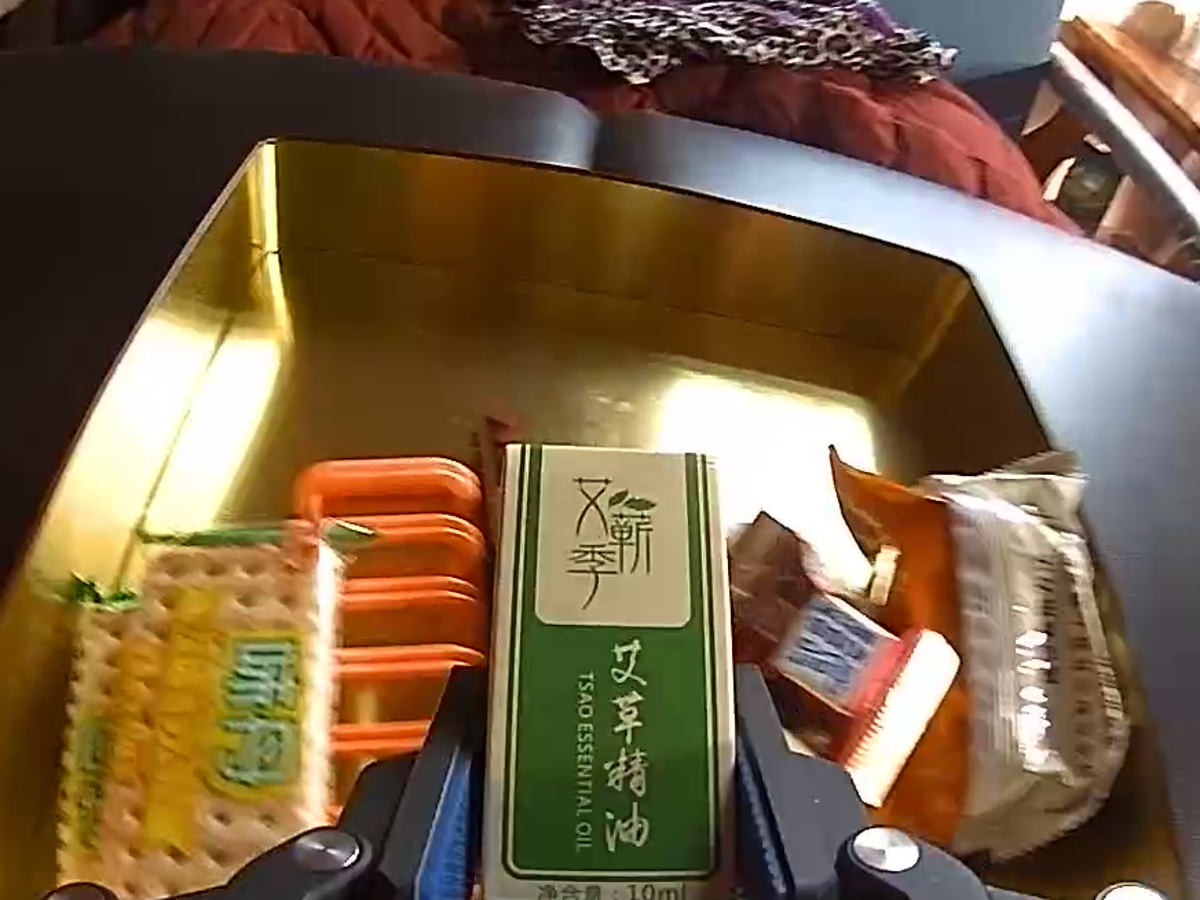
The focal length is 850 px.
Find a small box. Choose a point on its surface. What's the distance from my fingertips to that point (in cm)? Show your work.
Where the fingertips would meet: at (600, 685), depth ≈ 13.1 cm
Small box: at (607, 829), depth ≈ 9.3 cm
Forward = object depth - fingertip depth = 9.3 - 13.1 = -3.8 cm
Right of the fingertips ≈ 0.1 cm
Down from the fingertips ≈ 0.8 cm
Total distance = sqrt(forward^2 + right^2 + down^2) = sqrt((-3.8)^2 + 0.1^2 + 0.8^2) = 3.9 cm
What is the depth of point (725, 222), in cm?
29.8
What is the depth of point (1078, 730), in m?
0.176
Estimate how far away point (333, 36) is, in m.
0.647
